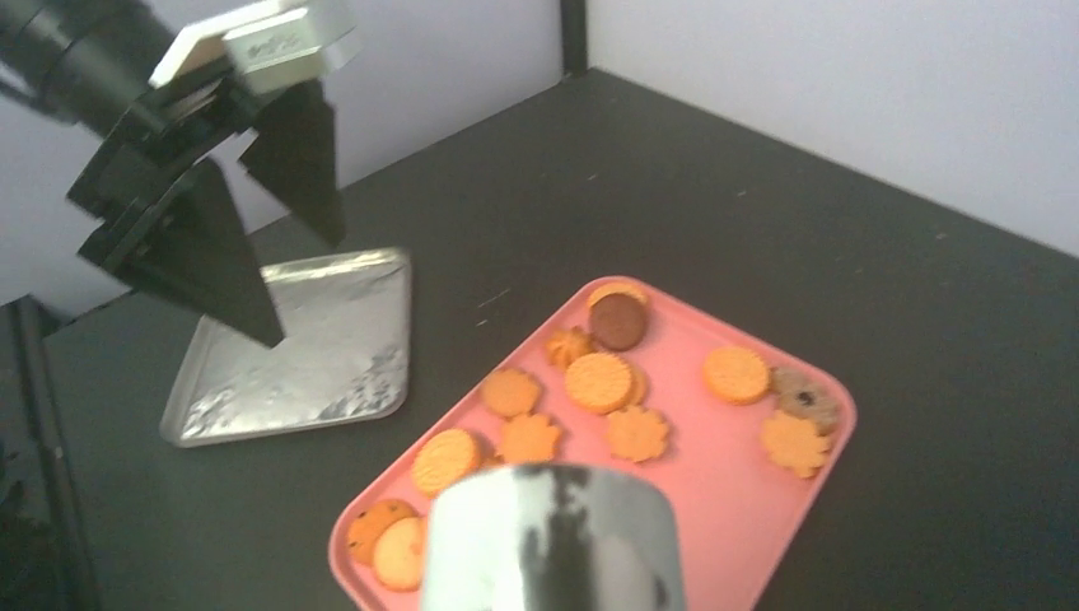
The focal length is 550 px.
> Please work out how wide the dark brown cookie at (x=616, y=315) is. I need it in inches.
Approximately 1.7 in
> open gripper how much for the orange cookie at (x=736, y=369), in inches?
Approximately 1.8 in
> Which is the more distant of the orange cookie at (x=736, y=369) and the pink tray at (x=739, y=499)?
The orange cookie
